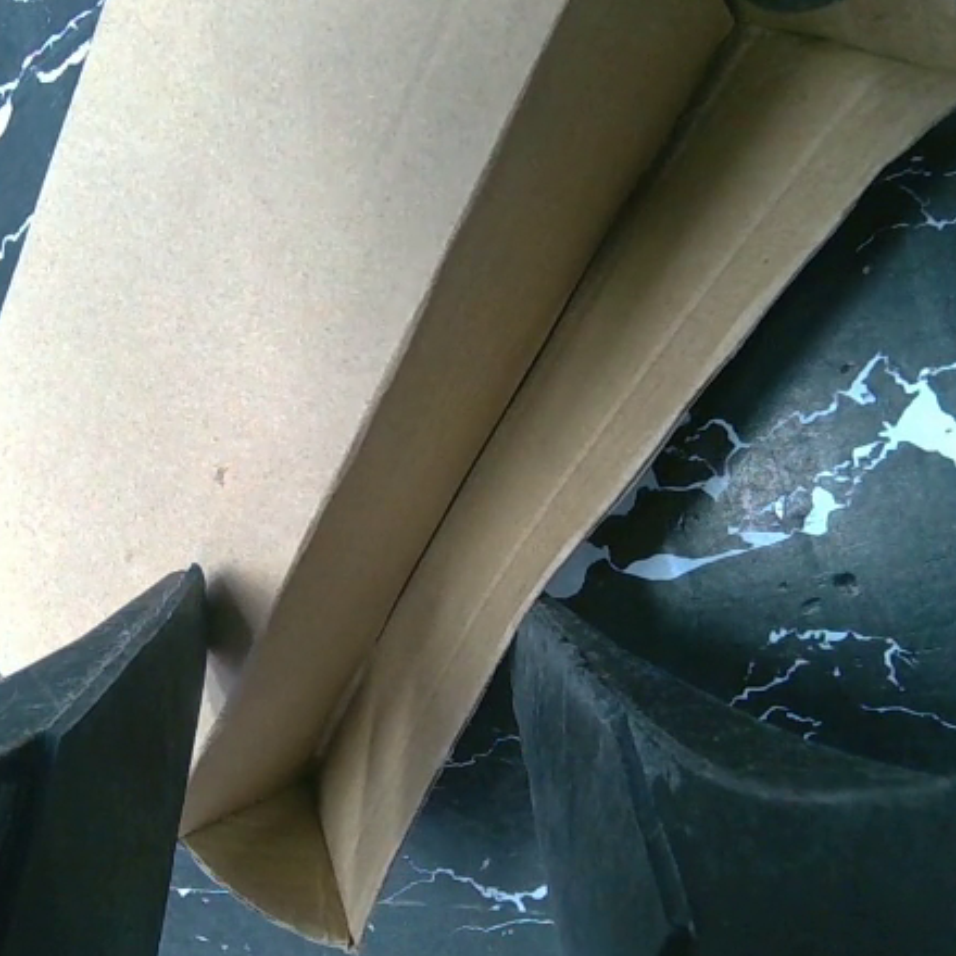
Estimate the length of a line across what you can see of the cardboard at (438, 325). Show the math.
True size ≈ 13.0 cm
Opposite edges: (87, 69), (640, 472)
Apparent size = √((640 − 87)² + (472 − 69)²) = 684 px
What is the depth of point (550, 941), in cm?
16.6
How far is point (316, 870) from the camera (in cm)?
16.4
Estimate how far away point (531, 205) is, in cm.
12.7
